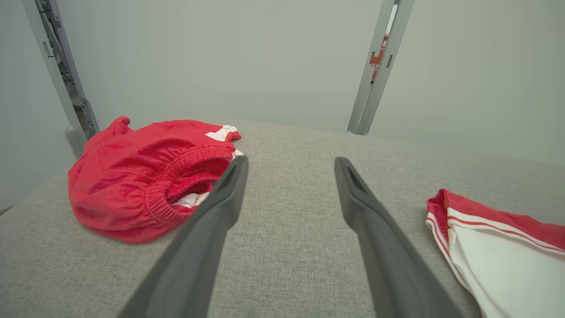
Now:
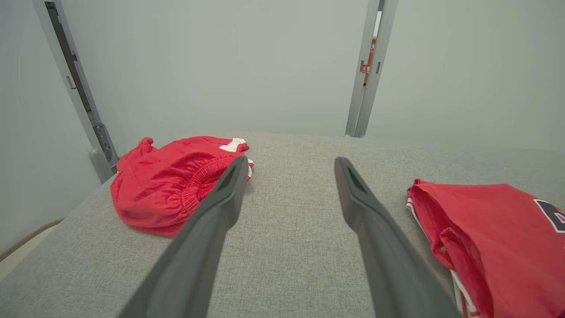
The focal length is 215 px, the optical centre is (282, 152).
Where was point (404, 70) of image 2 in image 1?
[417, 66]
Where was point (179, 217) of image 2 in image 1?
[140, 220]
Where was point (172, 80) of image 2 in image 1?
[163, 56]
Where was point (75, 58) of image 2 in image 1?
[58, 25]
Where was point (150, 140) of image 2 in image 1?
[126, 120]
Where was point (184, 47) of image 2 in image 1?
[178, 21]
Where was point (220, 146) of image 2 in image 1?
[207, 133]
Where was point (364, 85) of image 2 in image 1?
[372, 82]
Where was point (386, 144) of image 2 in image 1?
[396, 145]
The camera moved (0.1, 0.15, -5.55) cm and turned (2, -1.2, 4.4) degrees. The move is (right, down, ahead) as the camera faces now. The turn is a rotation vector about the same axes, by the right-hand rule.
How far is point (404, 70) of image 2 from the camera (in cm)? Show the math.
Same point in image 1: (417, 66)
Lens distortion: small
Corrected for the turn = (417, 66) rotated by (-2, 1.2, -4.4) degrees = (415, 63)
Parallax in x = 415 - 404 = 11 px
Pixels from centre = 415 - 282 = 133 px
Depth = (focal length * move right - pixels from centre * move ahead) / parallax = (215 * 0.1 - 133 * (-5.55)) / 11 = (21.5 - (-738.15)) / 11 = 759.65 / 11 = 69.1 cm
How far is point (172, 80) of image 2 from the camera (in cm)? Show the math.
Same point in image 1: (163, 56)
Lens distortion: small
Corrected for the turn = (163, 56) rotated by (-2, 1.2, -4.4) degrees = (164, 75)
Parallax in x = 164 - 172 = -8 px, too small to triangulate
Estimated depth: about 74.3 cm
